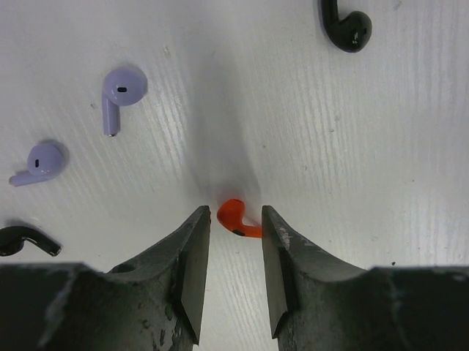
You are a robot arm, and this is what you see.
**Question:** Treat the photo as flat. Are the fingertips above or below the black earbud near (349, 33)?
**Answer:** below

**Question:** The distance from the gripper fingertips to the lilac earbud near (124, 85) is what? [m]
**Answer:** 0.078 m

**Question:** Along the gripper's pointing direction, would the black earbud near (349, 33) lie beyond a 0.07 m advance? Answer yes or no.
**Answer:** no

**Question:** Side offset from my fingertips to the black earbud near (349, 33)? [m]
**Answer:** 0.048 m to the right

